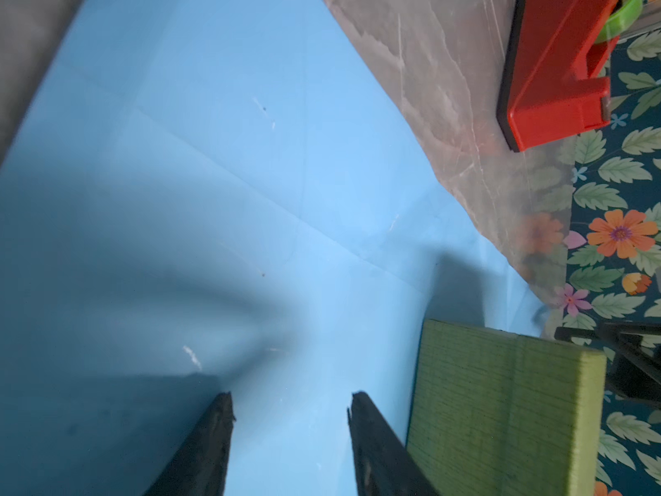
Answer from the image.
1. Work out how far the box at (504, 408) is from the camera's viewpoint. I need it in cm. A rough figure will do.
Roughly 15 centimeters from the viewpoint.
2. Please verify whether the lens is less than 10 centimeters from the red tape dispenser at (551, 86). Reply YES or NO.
NO
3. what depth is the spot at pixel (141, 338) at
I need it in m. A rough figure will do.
Maybe 0.07 meters.
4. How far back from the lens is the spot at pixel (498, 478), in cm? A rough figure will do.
Somewhere near 14 centimeters.
